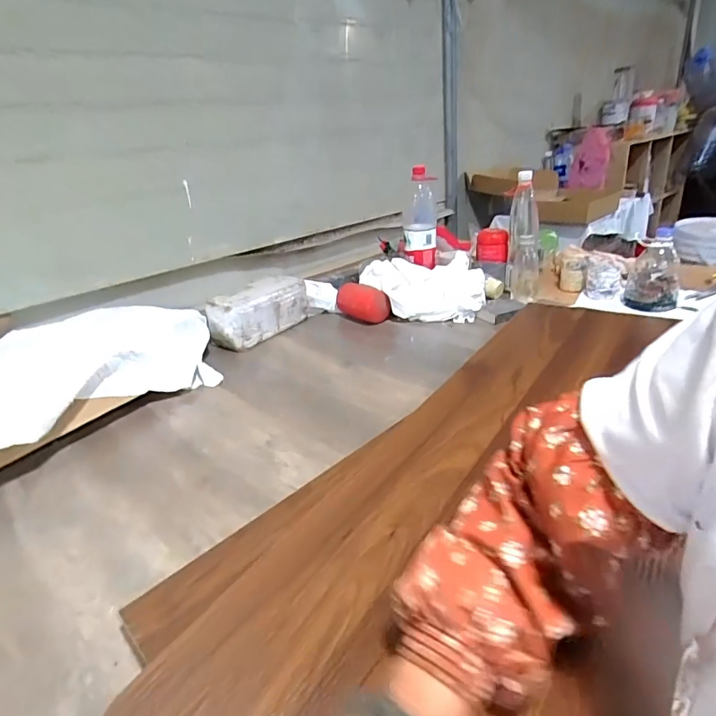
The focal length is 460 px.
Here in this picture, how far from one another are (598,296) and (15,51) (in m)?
1.36

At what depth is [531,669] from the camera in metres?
0.28

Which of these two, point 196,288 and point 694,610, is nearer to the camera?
point 694,610

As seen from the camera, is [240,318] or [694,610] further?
[240,318]

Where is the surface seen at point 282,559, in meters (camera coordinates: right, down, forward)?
(-0.072, 0.192, 0.444)

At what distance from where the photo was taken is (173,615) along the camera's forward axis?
1.338 feet

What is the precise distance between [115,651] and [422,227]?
106.9cm

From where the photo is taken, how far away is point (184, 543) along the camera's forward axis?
0.52 meters

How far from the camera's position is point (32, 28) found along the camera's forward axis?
0.92m

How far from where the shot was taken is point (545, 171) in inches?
80.00

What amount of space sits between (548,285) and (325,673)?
1.18 metres

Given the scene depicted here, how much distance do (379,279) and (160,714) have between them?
88.8 cm

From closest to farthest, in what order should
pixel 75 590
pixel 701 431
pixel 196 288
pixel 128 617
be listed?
pixel 701 431, pixel 128 617, pixel 75 590, pixel 196 288

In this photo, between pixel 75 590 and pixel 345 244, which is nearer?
pixel 75 590

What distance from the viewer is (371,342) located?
101.7 centimetres

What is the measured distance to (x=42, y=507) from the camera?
586 millimetres

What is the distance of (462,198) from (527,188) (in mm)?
904

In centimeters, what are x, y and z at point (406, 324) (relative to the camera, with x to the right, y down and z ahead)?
(11.1, -7.7, 106.0)

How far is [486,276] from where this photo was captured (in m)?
1.14

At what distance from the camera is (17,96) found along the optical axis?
3.410ft

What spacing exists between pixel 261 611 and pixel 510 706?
8.01 inches

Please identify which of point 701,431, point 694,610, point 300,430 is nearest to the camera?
point 701,431

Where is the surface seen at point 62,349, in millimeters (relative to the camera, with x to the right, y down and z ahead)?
(-530, -16, 834)
